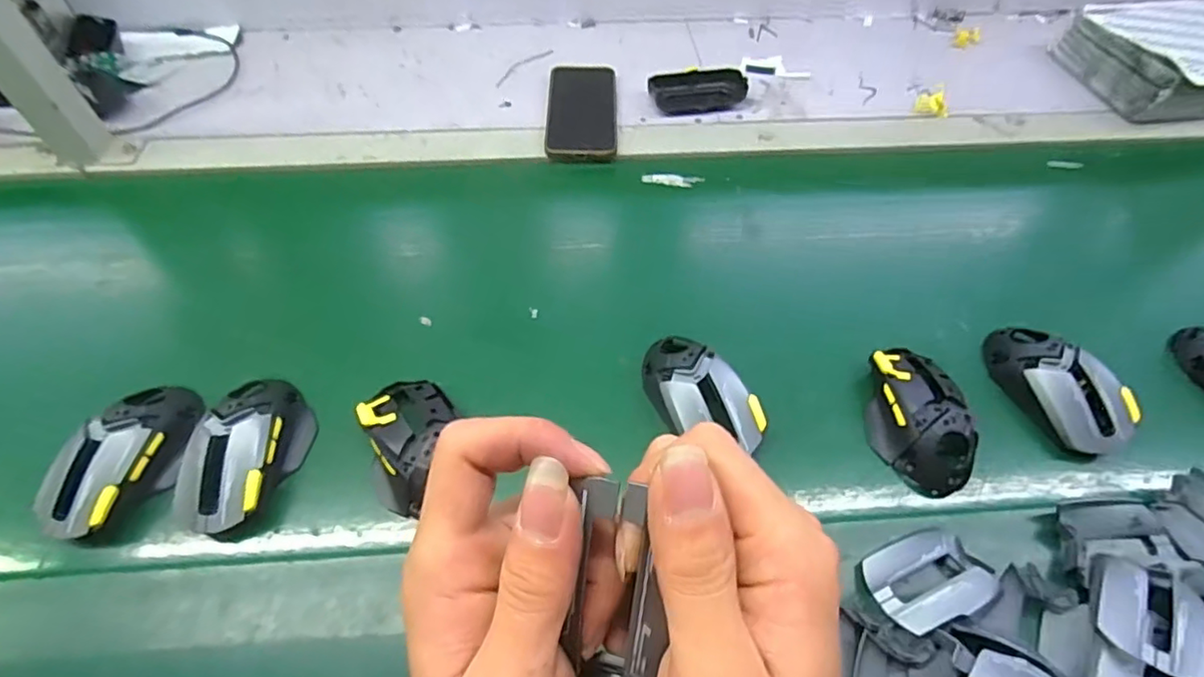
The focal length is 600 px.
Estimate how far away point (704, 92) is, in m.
0.682
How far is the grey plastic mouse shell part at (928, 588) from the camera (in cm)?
38.9
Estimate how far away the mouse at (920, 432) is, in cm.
46.9
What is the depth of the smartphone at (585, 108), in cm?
68.1
